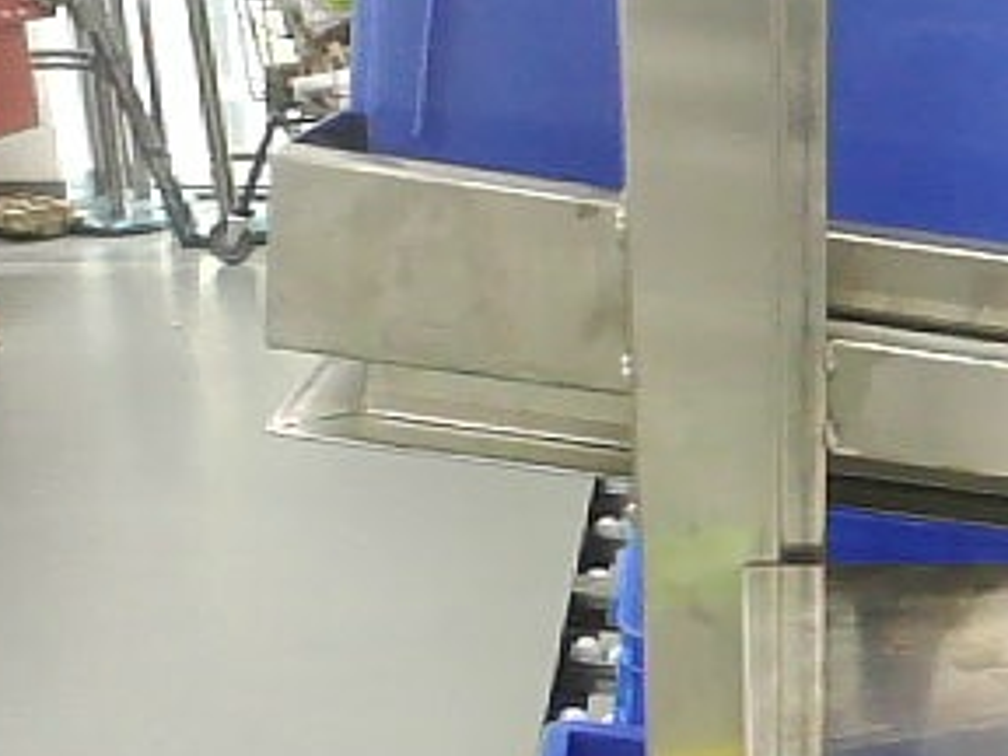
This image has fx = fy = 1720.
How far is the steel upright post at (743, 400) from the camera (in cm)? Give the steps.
Physical span ≈ 5.9 cm
Edges: (635, 400), (824, 400)
Apparent span = 824 − 635 = 189 px
Distance = focal length × physical span / apparent span = 1720 × 5.9 / 189 = 53.7 cm
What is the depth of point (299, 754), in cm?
221.9
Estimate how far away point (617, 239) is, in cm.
56.7
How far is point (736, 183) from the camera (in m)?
0.514
